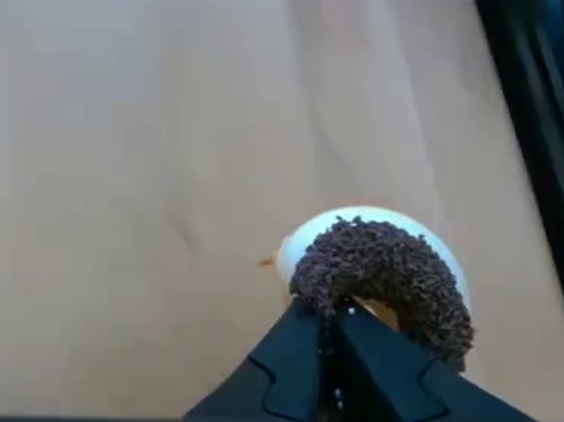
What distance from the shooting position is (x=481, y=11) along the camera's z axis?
9.39 inches

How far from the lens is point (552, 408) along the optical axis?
0.179 m

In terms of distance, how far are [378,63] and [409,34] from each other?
0.080ft

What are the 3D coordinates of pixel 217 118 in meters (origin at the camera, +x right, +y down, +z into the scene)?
(-0.022, -0.032, 0.173)

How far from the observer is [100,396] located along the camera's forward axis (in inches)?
5.18

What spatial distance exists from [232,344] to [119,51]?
0.105 metres

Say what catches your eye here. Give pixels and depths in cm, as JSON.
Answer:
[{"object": "chocolate donut", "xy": [383, 284], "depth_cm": 10.4}]

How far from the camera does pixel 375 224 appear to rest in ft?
0.348

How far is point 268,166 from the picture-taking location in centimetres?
17.3

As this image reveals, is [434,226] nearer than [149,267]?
No

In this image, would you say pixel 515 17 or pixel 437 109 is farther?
pixel 515 17

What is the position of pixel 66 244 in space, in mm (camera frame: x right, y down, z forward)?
(-63, 10, 142)

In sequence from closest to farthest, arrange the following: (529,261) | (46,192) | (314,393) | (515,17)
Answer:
(314,393)
(46,192)
(529,261)
(515,17)

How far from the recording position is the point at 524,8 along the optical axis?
240 mm

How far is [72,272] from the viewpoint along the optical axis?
140mm

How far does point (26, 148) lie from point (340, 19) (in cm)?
13.1

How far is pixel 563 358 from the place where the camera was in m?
0.188

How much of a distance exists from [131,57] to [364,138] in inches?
3.50
